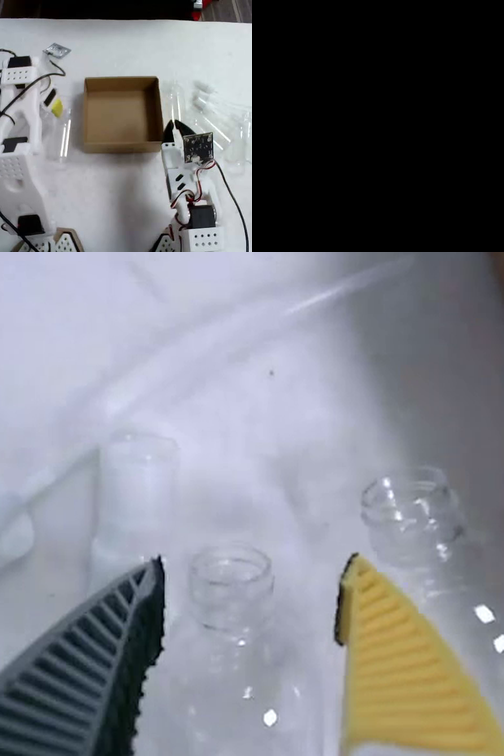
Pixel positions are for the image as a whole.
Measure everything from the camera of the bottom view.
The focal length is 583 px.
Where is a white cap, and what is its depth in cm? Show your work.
Pixel: (136, 470)
Endpoints: (97, 508), (173, 515)
Span in the image = √((173 - 97)² + (515 - 508)²) = 76 px
Physical span ≈ 1.9 cm
Distance = focal length · physical span / span in the image = 583 · 1.9 / 76 = 14.6 cm
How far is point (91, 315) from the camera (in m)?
0.13
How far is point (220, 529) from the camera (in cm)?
15.0
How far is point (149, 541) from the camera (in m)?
0.15
